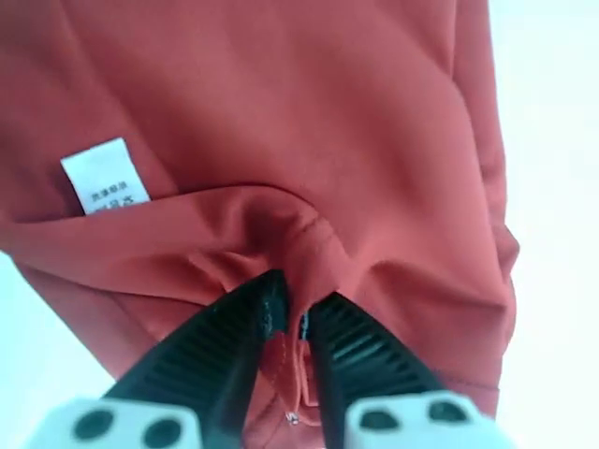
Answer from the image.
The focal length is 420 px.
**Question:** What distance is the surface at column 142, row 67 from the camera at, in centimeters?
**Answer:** Approximately 12 cm.

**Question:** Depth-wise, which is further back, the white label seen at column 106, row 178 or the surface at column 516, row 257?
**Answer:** The surface at column 516, row 257.

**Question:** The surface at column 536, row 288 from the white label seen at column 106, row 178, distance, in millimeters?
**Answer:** Approximately 154 mm.

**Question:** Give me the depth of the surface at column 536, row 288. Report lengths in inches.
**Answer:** Approximately 6 in.

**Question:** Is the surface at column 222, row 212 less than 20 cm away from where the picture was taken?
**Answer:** Yes.

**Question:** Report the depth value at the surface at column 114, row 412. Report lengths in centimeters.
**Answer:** Approximately 7 cm.

